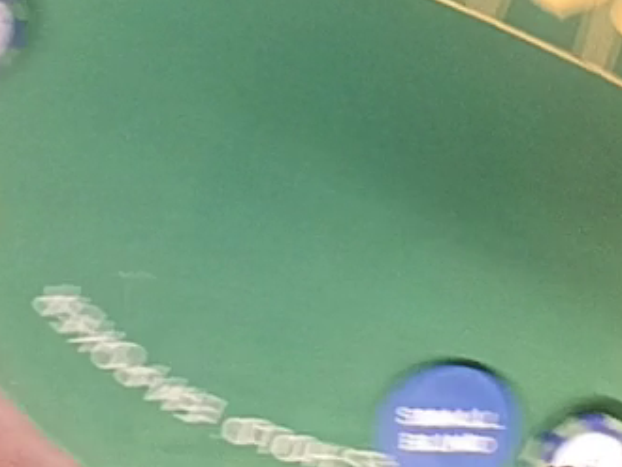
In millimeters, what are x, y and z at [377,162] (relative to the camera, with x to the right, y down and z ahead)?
(23, -24, 214)

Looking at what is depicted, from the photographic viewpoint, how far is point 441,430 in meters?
0.214

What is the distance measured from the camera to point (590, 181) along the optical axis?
0.212 metres

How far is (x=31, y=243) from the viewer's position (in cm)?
22.1

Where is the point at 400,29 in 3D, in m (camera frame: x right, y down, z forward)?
(0.031, -0.070, 0.211)

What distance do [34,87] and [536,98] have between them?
0.597 ft

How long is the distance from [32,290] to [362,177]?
127 millimetres

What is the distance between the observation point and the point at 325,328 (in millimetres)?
218

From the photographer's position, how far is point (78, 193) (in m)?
0.219

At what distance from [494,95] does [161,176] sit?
0.119 meters

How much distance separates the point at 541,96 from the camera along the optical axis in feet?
0.691

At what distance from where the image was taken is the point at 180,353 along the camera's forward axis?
0.221m

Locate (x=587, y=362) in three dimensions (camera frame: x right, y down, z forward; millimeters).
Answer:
(100, 49, 215)

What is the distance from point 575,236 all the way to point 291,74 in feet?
0.377

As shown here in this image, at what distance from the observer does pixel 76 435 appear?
8.83 inches

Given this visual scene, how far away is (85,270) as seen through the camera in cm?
22.1

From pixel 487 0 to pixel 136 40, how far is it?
0.413ft

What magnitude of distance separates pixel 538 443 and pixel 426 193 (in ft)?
0.333
